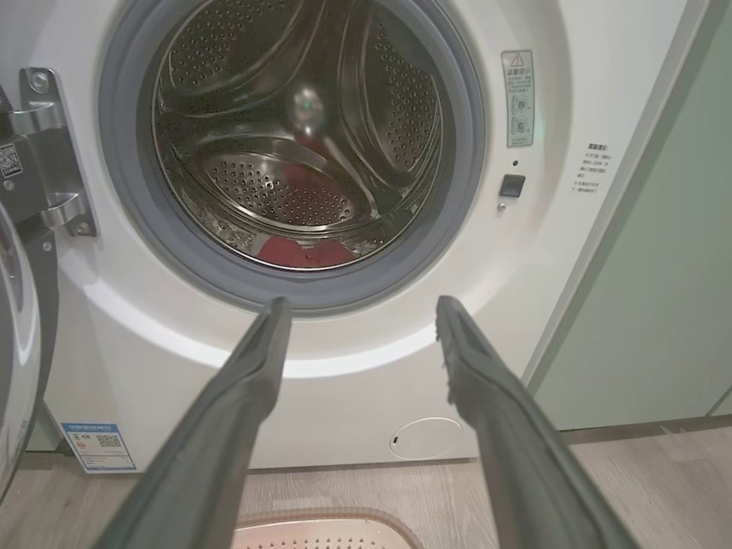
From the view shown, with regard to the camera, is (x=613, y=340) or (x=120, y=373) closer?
(x=120, y=373)

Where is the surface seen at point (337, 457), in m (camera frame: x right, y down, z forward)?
(-0.042, 0.273, 0.570)

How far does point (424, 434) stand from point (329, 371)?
200 millimetres

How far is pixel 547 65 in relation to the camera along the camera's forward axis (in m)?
0.299

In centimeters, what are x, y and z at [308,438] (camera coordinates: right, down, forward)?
(-8.0, 22.9, 53.5)

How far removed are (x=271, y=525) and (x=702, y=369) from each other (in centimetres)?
67.8

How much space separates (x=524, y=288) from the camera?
0.418 meters

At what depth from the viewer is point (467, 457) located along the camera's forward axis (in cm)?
64.7

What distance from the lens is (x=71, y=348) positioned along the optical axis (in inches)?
15.77

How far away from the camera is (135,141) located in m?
0.306

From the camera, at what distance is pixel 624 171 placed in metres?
0.363

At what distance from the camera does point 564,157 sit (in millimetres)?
335

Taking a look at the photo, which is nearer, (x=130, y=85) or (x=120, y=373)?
(x=130, y=85)

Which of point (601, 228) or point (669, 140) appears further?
point (601, 228)

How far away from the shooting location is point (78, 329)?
388 millimetres

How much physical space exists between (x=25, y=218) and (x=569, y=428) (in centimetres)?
74.7

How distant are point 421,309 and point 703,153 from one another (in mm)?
333

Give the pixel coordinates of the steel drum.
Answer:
(301,144)
